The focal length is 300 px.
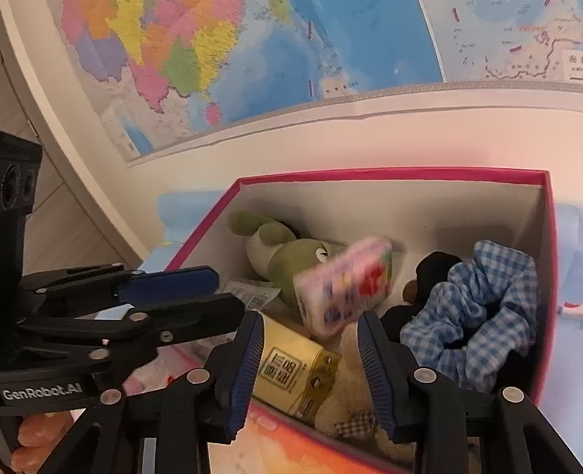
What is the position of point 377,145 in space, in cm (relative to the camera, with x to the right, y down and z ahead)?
(7.1, -7.6, 23.6)

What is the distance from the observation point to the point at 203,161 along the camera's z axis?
43.8 centimetres

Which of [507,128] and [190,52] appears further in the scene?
[190,52]

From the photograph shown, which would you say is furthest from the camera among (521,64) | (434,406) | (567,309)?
(567,309)

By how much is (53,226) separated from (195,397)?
1479 millimetres

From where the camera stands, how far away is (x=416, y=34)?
15.0cm

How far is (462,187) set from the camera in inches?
6.62

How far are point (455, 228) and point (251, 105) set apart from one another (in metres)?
0.23

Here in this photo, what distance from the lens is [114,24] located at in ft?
1.03

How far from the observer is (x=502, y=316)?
0.336ft

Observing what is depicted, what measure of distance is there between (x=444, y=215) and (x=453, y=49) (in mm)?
115

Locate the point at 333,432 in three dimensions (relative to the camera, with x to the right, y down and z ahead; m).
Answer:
(0.023, 0.114, 0.149)

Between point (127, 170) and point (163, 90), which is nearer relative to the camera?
point (163, 90)

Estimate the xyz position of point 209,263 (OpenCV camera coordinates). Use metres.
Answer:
(-0.078, 0.025, 0.278)

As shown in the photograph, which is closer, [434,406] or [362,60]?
[434,406]

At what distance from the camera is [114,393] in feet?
0.21

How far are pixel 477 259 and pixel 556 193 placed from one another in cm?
10.6

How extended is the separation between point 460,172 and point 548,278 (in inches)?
3.43

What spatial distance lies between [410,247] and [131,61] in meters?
0.46

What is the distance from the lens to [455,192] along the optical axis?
17.4 cm

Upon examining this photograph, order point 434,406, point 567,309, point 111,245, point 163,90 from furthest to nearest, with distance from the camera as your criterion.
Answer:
1. point 111,245
2. point 163,90
3. point 567,309
4. point 434,406

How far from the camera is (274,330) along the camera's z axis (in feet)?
0.60

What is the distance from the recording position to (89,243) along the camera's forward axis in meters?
1.22
